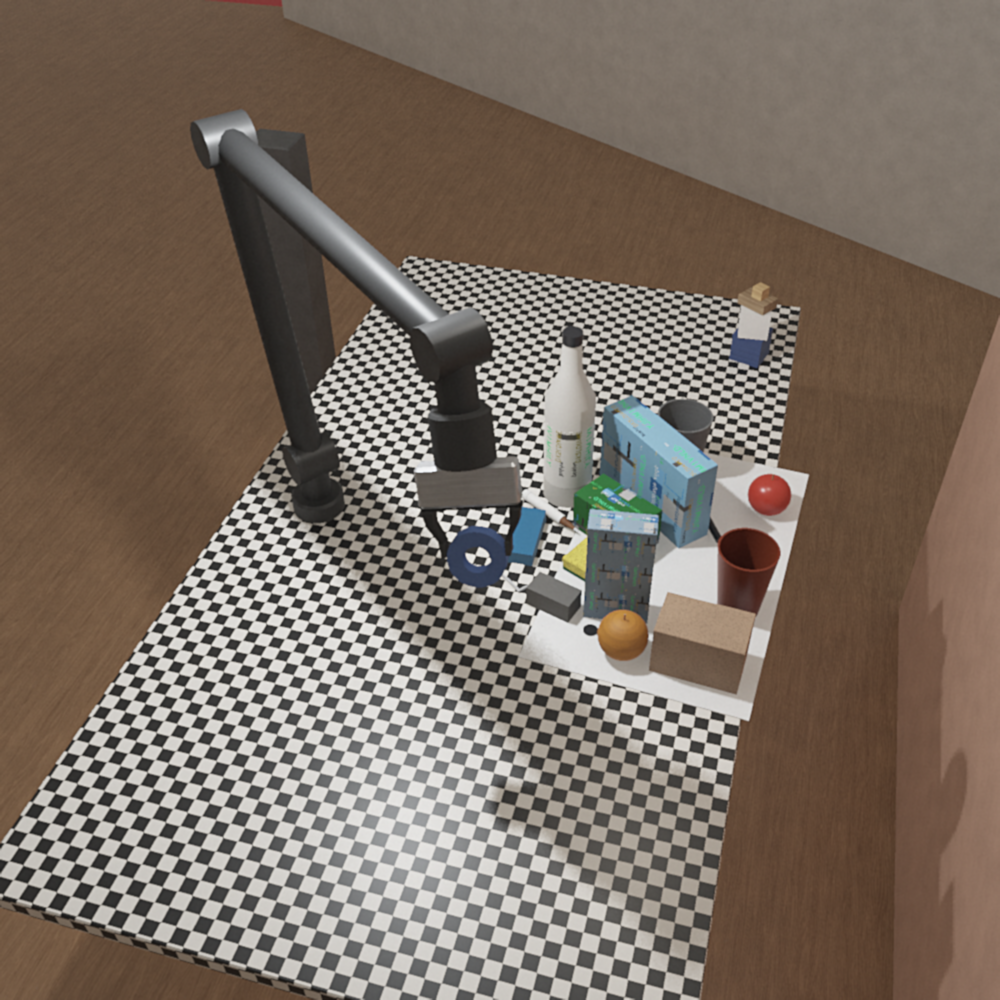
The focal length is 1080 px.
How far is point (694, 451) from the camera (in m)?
1.572
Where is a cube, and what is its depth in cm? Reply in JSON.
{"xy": [753, 324], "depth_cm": 192.0}
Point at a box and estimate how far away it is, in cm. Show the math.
Location: (701, 642)
Opposite edges: (654, 630), (746, 654)
Size in pixels = √((746 - 654)² + (654 - 630)²) = 95 px
Actual size ≈ 11.9 cm
Distance = focal length · actual size / size in pixels = 1080 · 11.9 / 95 = 135.3 cm
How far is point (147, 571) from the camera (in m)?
2.705
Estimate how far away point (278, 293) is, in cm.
149.4
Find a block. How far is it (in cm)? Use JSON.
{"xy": [757, 304], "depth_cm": 189.8}
